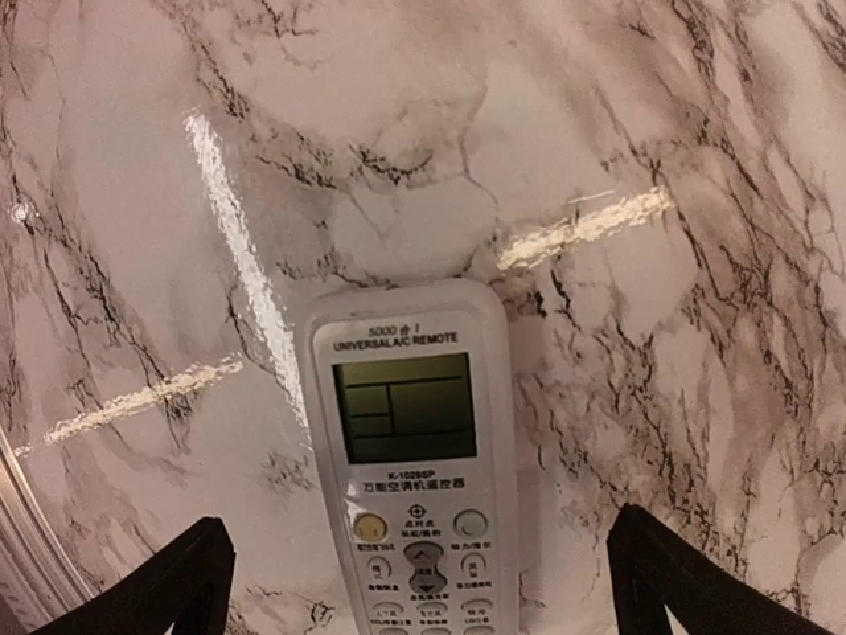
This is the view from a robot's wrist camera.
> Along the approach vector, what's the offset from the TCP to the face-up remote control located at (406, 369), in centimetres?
Approx. 3.1 cm
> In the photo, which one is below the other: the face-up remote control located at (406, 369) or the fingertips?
The fingertips
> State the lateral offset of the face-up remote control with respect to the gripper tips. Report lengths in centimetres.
0.4 cm to the left
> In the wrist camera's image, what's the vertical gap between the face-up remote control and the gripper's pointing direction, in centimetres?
2.7 cm up
